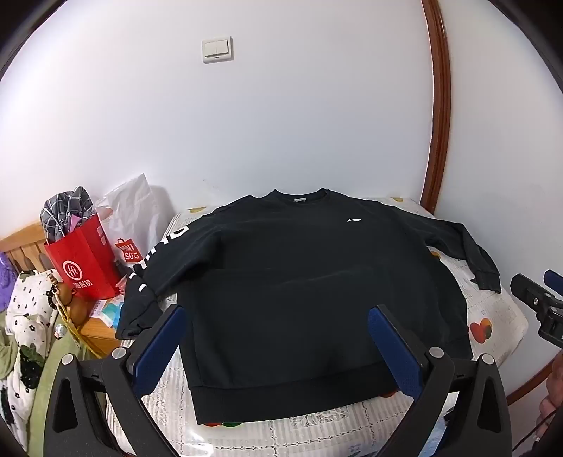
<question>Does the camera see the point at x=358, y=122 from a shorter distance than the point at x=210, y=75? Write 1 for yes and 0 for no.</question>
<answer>0</answer>
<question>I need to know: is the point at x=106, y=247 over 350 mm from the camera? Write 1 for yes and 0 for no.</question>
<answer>1</answer>
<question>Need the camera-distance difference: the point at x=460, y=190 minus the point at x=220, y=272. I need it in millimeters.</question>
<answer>156 mm</answer>
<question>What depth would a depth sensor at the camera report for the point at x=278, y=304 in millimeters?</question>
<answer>364 mm</answer>
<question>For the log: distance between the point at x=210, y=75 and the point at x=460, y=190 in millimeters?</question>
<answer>944 mm</answer>
